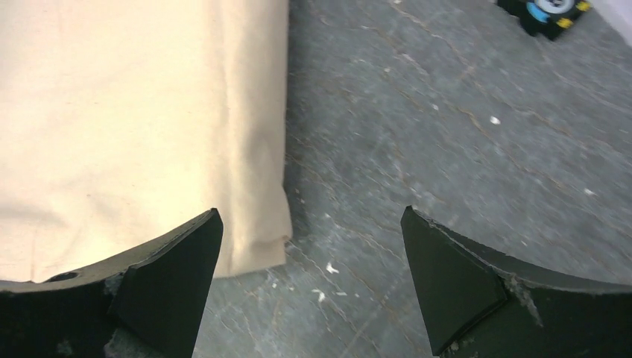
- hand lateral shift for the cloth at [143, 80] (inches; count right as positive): -4.9
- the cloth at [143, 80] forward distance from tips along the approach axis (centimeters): 12.4
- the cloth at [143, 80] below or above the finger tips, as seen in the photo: above
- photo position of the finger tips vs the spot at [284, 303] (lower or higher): higher
